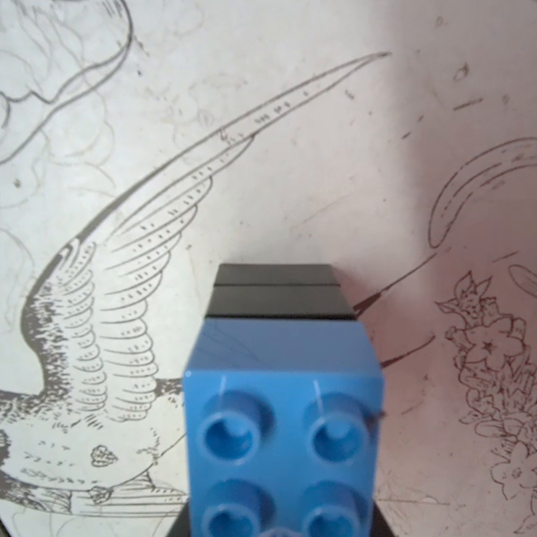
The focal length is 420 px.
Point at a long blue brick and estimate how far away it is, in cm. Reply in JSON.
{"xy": [284, 434], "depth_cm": 6.7}
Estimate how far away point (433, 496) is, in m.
0.152
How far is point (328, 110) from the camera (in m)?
0.109
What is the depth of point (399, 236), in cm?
12.1
